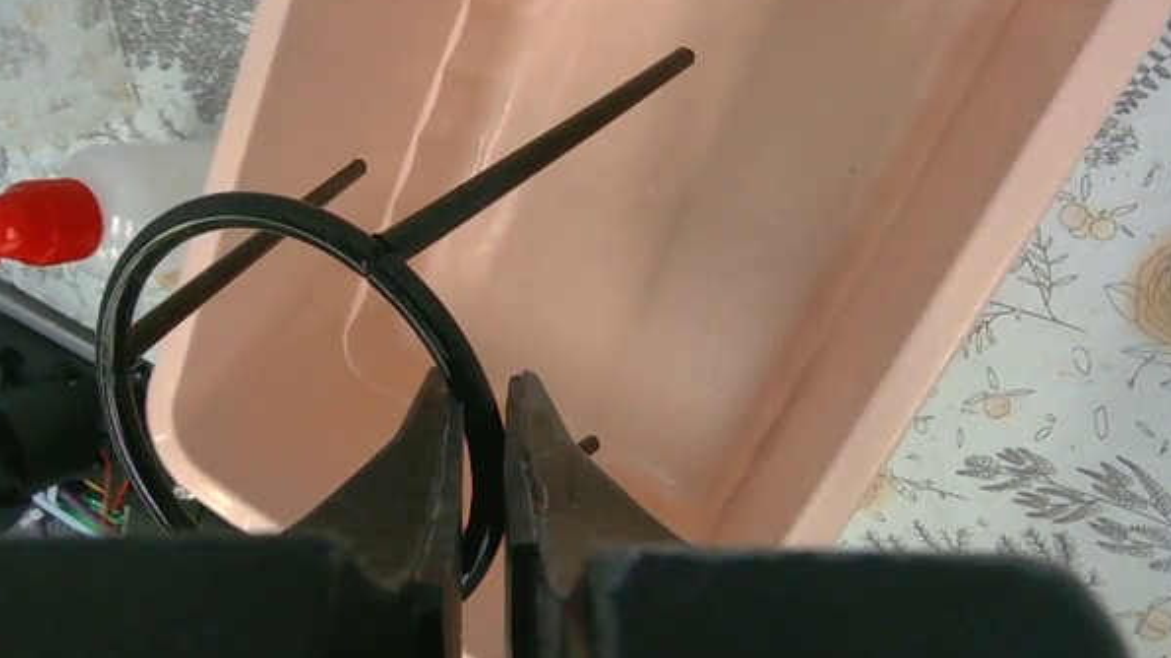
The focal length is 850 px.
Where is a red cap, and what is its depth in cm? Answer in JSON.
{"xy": [42, 217], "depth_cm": 31.9}
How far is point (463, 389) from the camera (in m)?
0.12
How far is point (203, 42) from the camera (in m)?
0.44
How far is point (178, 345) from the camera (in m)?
0.29
